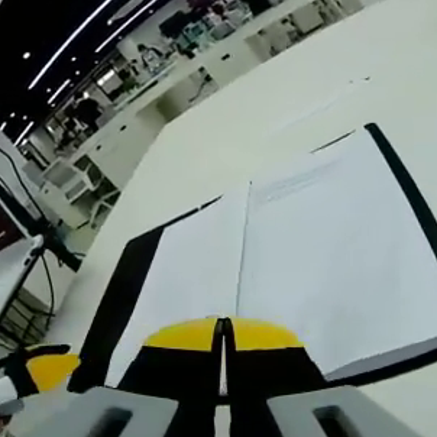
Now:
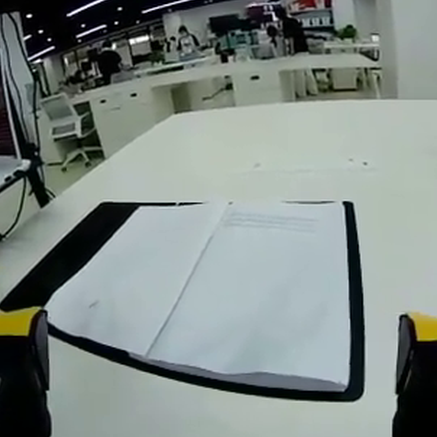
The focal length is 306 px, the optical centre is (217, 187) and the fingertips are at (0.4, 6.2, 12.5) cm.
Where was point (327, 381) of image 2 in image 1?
out of view
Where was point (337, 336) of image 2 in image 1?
[428, 275]
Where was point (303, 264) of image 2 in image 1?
[354, 210]
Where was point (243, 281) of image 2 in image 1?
[300, 257]
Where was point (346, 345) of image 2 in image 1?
out of view
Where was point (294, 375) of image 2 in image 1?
[407, 345]
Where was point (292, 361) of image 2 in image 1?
[395, 327]
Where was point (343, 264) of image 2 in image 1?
[396, 190]
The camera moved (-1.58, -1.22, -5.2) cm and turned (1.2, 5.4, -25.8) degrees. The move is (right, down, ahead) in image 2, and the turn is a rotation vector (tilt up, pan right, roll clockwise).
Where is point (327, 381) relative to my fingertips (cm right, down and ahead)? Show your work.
In image 1: out of view, so can't triangulate
Depth by eye ≈ 20.3 cm
Right of the camera ≈ 9.0 cm
Down from the camera ≈ 15.9 cm
Offset = (right, down, depth) - fingertips = (9.0, 15.9, 20.3) - (0.4, 6.2, 12.5) = (8.6, 9.7, 7.8) cm
If I closed now, would that point be between the fingertips? no
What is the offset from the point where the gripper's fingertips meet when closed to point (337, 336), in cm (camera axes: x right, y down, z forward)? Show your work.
In image 1: (428, 275)
Lens distortion: too large to triangulate
Depth by eye ≈ 24.2 cm
Right of the camera ≈ 11.0 cm
Down from the camera ≈ 13.7 cm
Offset = (right, down, depth) - fingertips = (11.0, 13.7, 24.2) - (0.4, 6.2, 12.5) = (10.6, 7.5, 11.7) cm
If I closed now, would that point be between the fingertips? no
